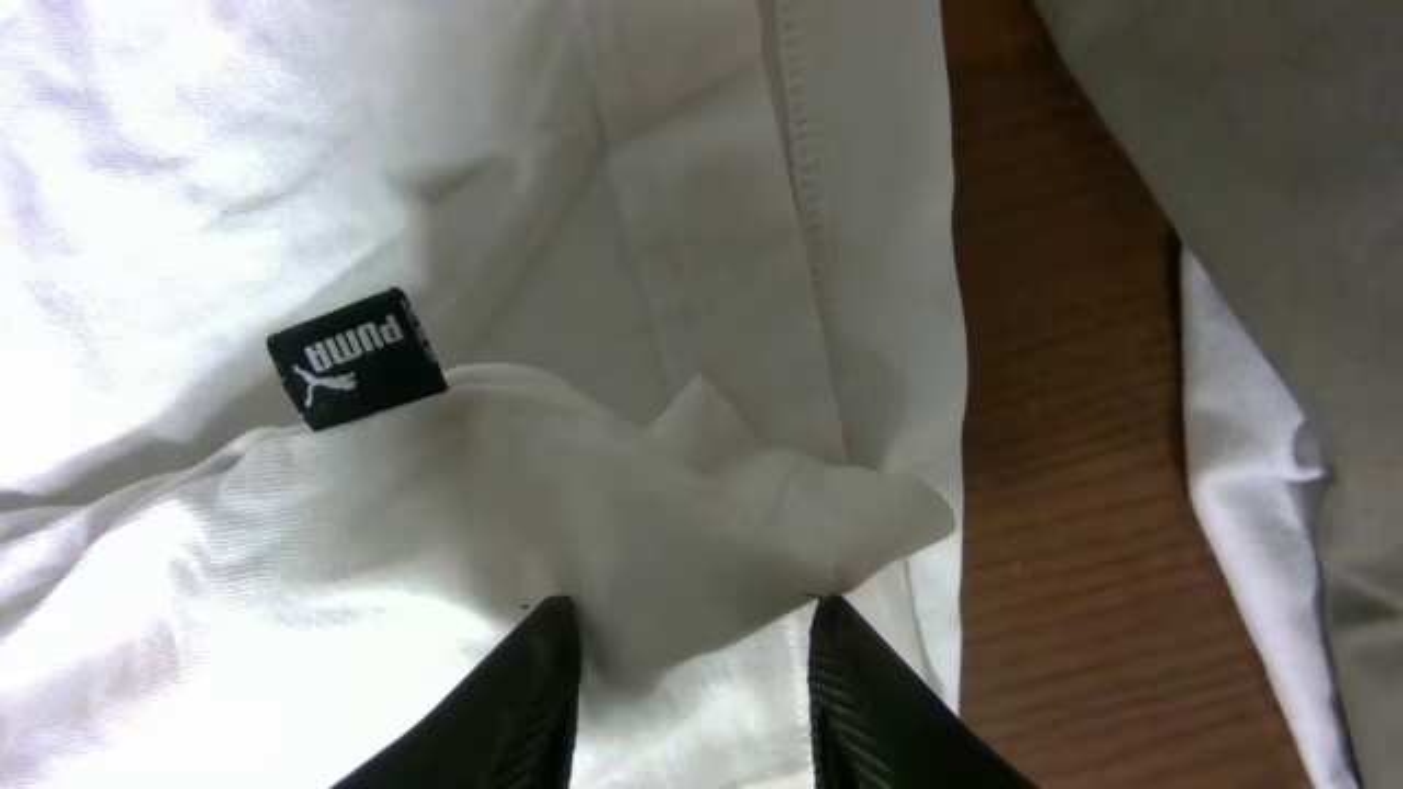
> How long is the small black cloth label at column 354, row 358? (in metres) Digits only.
0.023
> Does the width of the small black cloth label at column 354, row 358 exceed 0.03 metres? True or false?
false
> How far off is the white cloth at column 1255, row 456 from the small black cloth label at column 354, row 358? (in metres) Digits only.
0.142
